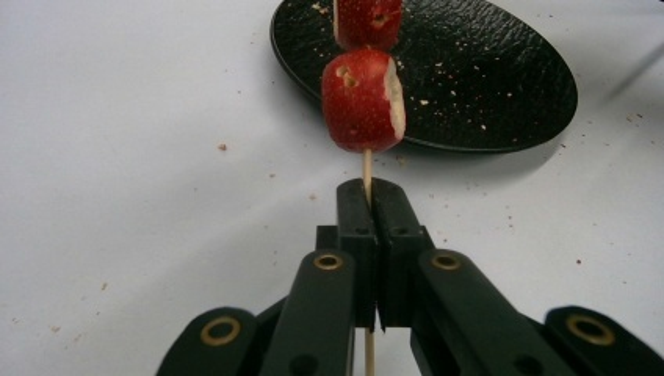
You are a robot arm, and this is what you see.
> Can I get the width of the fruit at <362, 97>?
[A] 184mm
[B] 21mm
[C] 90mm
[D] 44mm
B
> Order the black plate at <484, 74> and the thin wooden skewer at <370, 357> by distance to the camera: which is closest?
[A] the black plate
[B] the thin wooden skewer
B
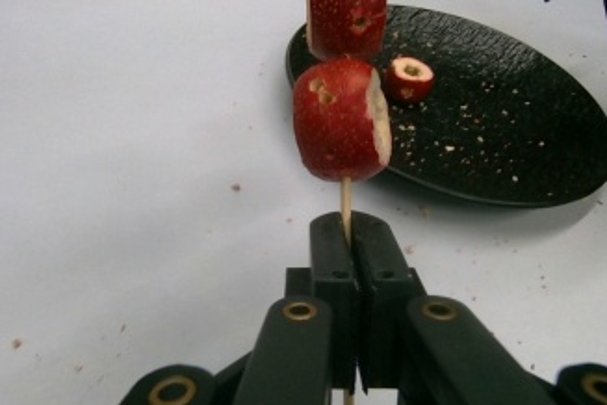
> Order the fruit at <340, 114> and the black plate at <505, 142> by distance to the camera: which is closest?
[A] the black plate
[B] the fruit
B
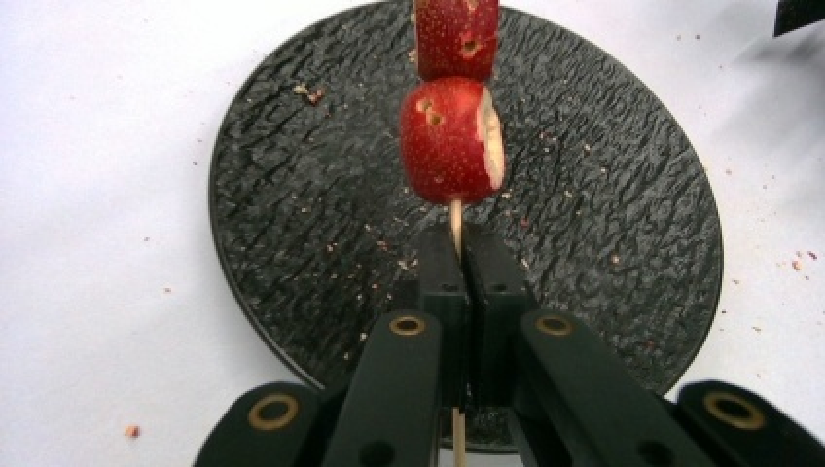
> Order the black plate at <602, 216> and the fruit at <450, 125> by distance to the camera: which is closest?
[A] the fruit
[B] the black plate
A
